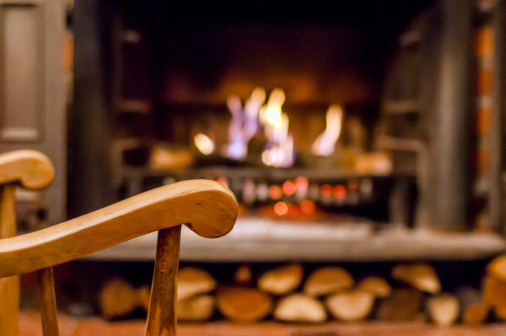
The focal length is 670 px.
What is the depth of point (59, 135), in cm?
151.7
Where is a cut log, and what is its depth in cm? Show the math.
Location: (243, 303)
Opposite edges: (216, 300), (270, 308)
Apparent size = √((270 − 216)² + (308 − 300)²) = 55 px
Actual size ≈ 13.0 cm
Depth = focal length × actual size ÷ apparent size = 670 × 13.0 ÷ 55 = 158.4 cm
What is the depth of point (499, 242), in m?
1.543
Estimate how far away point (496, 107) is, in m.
1.537
